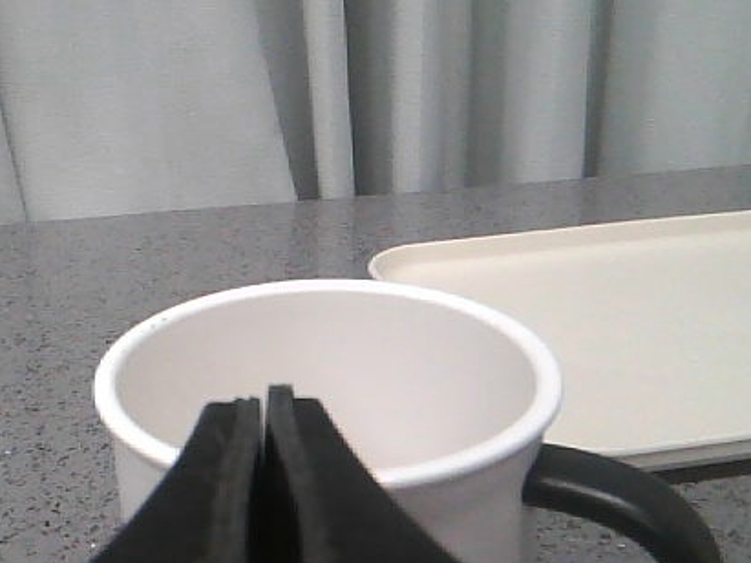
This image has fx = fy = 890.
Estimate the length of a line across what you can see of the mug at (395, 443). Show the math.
True size ≈ 12.4 cm
Edge pixels: (114, 344), (718, 558)
Size in the image = √((718 − 114)² + (558 − 344)²) = 641 px
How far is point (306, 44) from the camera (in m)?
0.610
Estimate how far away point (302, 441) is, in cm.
10.1
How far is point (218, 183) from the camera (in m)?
0.623
